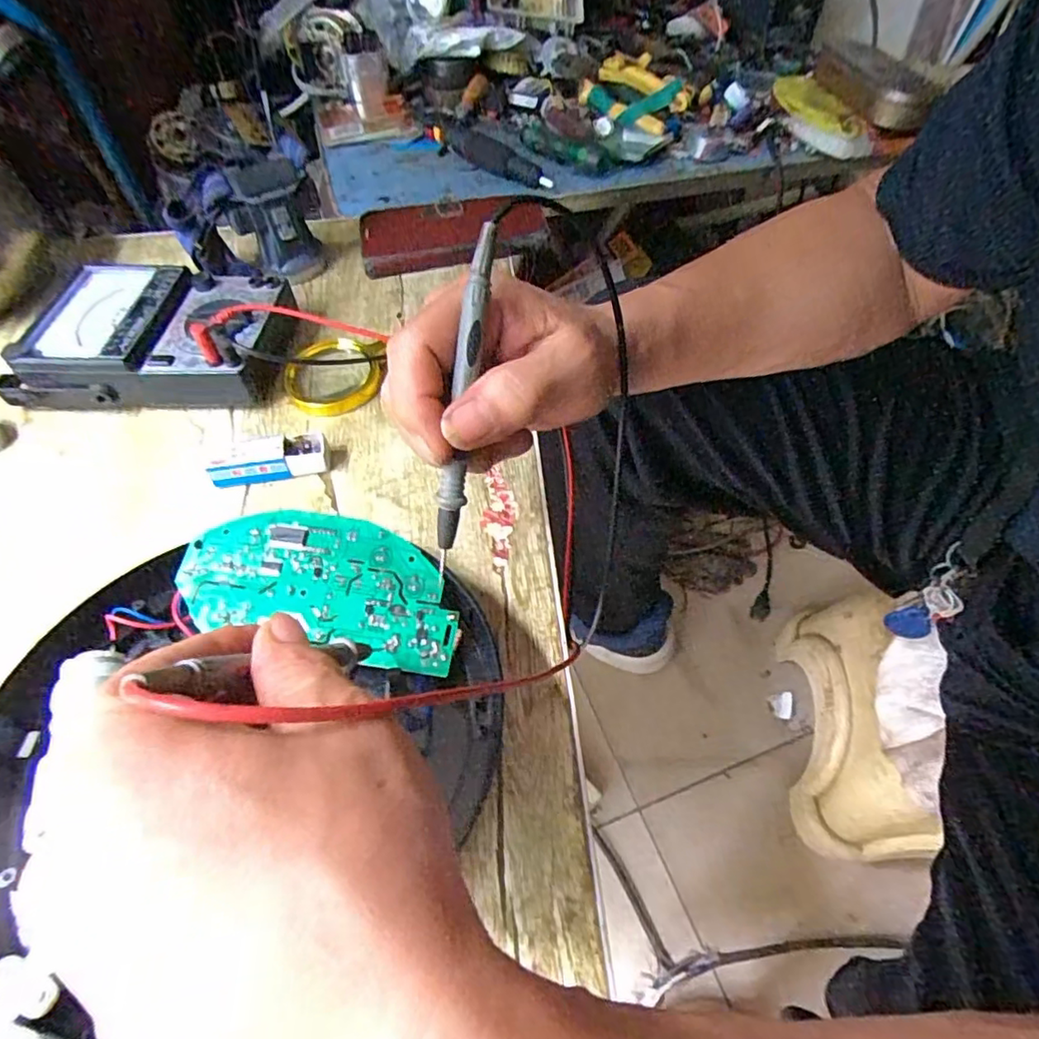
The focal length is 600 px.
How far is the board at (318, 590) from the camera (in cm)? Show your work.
Edge pixels: (177, 571), (460, 630)
Physical span ≈ 14.8 cm
Span in the image = √((460 - 177)² + (630 - 571)²) = 289 px
Distance = focal length × physical span / span in the image = 600 × 14.8 / 289 = 30.7 cm
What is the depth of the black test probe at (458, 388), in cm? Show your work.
Edge pixels: (484, 223), (442, 573)
Physical span ≈ 14.3 cm
Span in the image = √((484 - 442)² + (573 - 223)²) = 353 px
Distance = focal length × physical span / span in the image = 600 × 14.3 / 353 = 24.3 cm
